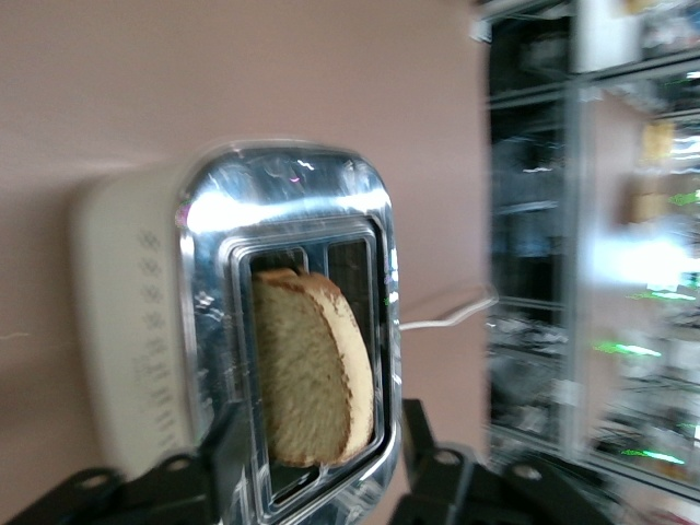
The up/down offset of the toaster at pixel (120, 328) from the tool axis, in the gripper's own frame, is 1.0cm up.
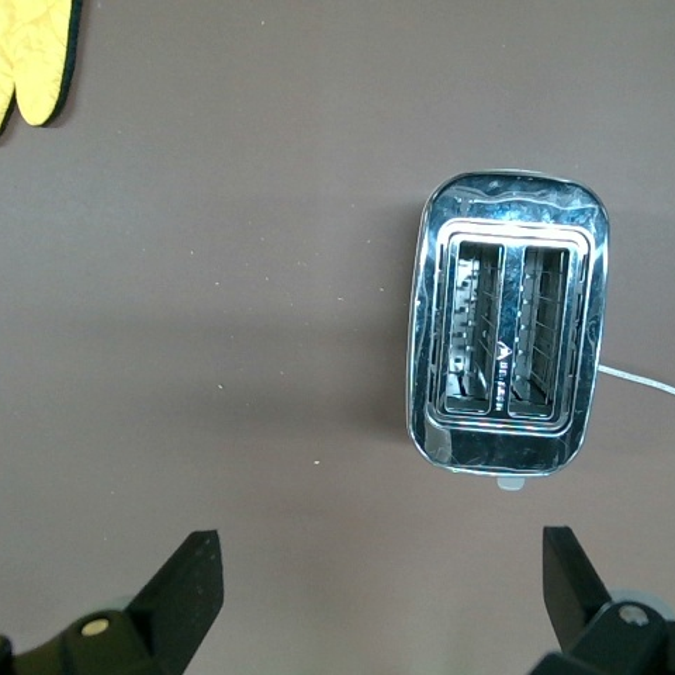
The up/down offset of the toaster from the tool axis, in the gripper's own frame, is 2.4cm up.
